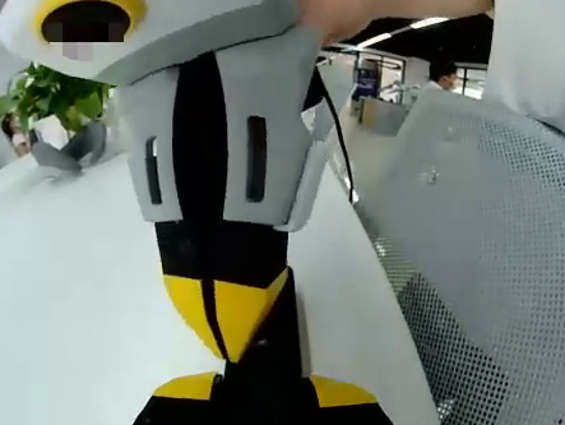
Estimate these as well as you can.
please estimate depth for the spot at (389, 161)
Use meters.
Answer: 0.277
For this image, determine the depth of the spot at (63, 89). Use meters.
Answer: 0.361
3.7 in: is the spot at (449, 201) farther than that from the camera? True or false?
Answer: True.
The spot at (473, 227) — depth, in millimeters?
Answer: 182
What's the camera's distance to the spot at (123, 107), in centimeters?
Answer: 9.0
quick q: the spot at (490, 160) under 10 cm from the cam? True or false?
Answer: False.
